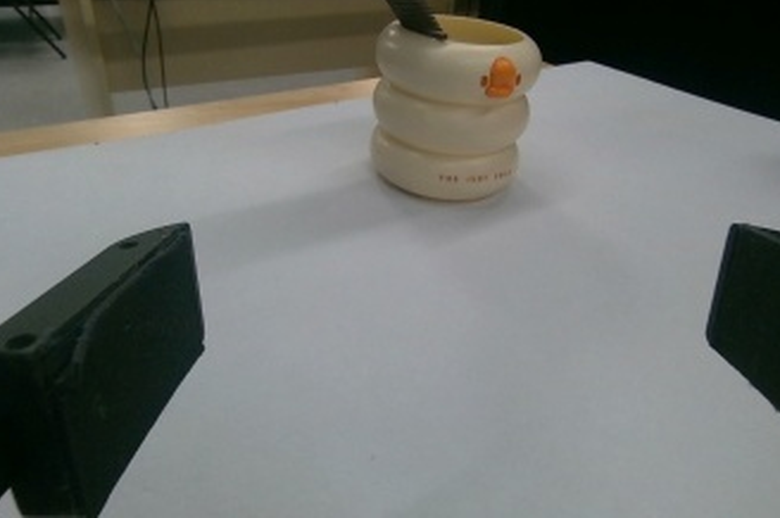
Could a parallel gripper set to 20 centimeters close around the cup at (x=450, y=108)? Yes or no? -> Yes.
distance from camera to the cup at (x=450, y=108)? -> 30.4 centimeters.
